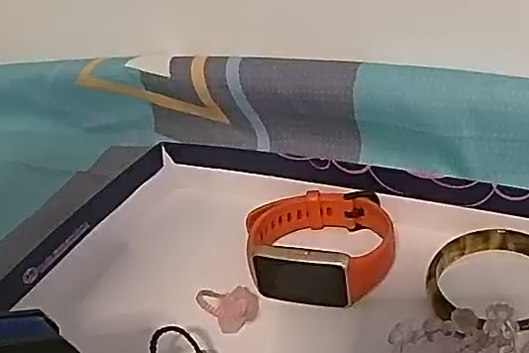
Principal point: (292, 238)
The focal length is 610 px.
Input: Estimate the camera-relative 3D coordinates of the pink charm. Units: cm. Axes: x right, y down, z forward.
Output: (-2.6, 2.1, 25.1)
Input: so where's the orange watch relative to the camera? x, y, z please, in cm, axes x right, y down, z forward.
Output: (1.1, 0.7, 24.6)
